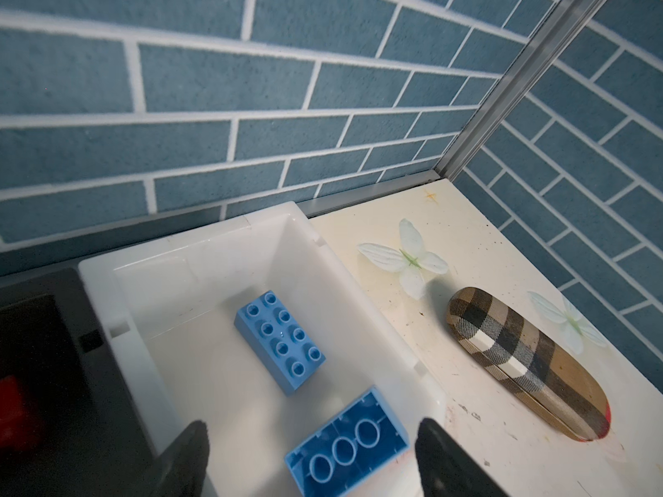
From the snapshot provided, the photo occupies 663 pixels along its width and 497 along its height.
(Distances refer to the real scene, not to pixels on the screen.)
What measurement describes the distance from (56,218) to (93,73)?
0.10 meters

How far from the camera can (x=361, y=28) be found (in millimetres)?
219

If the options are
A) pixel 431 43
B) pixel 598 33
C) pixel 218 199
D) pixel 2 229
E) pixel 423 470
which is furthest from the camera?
pixel 598 33

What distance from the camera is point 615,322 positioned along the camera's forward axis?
1.411 feet

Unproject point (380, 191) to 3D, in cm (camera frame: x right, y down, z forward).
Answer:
(6.8, -7.4, 41.2)

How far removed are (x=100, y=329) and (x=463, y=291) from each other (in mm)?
285

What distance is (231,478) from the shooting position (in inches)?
5.67

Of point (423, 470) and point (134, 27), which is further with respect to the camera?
point (134, 27)

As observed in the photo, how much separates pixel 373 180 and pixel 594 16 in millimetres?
314

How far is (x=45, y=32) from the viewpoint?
11.8 centimetres

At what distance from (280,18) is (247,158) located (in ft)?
0.31

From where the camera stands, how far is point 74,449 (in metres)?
0.13

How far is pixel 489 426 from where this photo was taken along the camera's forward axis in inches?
9.39

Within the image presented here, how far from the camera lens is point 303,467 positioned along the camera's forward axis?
0.15 metres

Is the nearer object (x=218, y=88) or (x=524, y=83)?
(x=218, y=88)

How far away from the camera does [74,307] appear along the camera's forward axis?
0.10 metres

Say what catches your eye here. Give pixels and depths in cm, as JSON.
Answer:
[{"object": "back white container", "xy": [185, 238], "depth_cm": 13.8}, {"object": "black container", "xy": [9, 310], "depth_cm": 9.4}]

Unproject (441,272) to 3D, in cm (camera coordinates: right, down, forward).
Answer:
(12.6, 2.8, 33.4)
